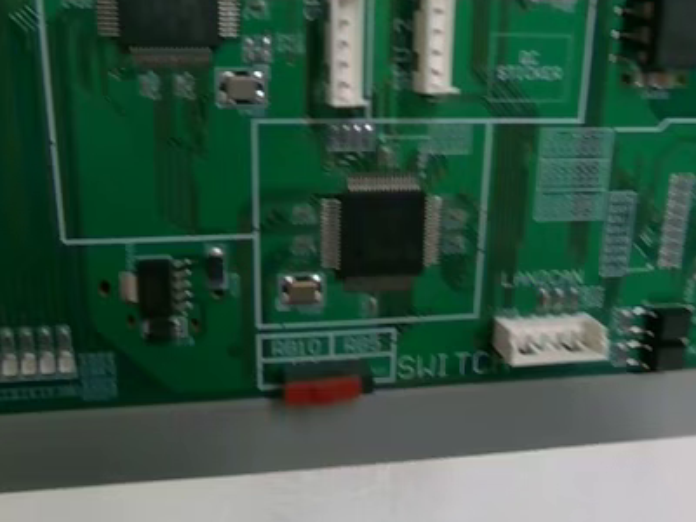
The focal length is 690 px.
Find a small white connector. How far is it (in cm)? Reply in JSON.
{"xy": [540, 340], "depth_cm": 8.3}
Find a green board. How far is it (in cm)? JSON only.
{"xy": [548, 169], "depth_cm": 7.9}
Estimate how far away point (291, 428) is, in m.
0.08
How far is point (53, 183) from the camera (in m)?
0.07
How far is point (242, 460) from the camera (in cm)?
8.4
